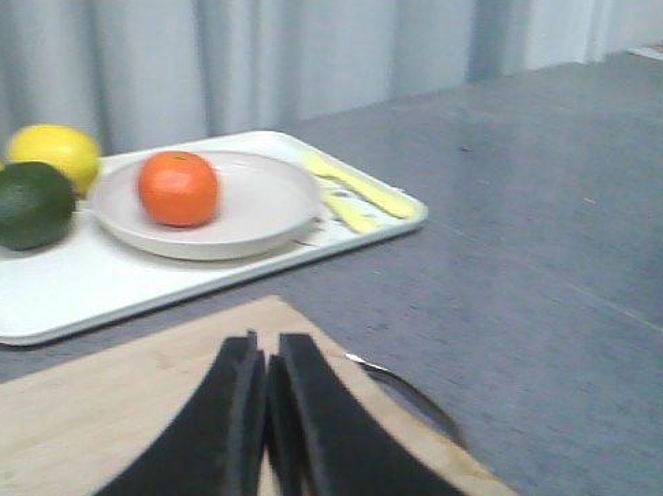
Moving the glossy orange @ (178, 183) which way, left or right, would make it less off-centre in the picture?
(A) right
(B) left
(A) right

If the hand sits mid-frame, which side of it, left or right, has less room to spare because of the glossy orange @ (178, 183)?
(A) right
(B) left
(B) left

